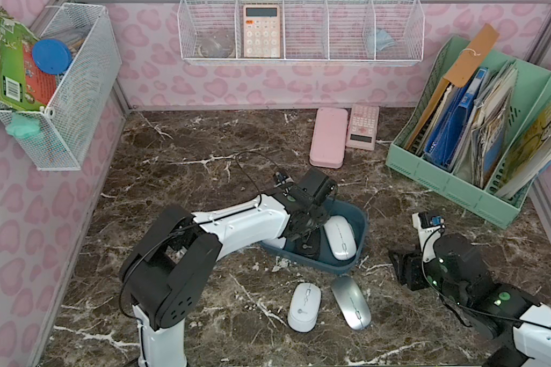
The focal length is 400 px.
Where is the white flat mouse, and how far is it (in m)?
(303, 311), 0.824 m
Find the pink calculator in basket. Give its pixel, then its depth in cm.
(261, 24), 96.0 cm
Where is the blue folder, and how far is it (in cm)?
(445, 137), 99.9 cm
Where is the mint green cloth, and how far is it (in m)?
(26, 126), 0.643 m
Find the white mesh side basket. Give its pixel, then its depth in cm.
(87, 30), 84.4 cm
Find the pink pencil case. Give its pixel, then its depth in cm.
(330, 134), 114.1 cm
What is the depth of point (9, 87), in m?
0.68
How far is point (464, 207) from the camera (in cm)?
99.8
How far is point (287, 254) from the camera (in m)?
0.90
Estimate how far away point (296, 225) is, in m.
0.69
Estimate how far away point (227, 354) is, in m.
0.80
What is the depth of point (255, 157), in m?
1.12
